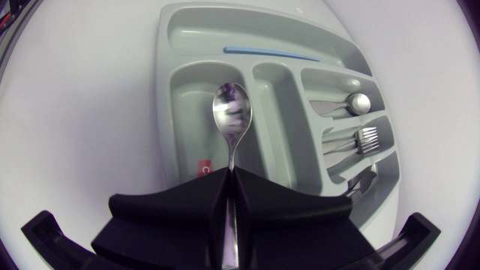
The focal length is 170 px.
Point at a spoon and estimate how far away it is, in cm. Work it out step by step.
Pixel: (232, 108)
Opposite edges: (218, 129), (250, 120)
Apparent size = sqrt((250 - 218)^2 + (129 - 120)^2) = 33 px
Real size ≈ 2.1 cm
Distance from the camera = focal length * real size / apparent size = 170 * 2.1 / 33 = 10.8 cm
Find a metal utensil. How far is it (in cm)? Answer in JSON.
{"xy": [357, 103], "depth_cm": 23.7}
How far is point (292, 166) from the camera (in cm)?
15.4
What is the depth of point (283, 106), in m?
0.161
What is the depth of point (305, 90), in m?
0.205
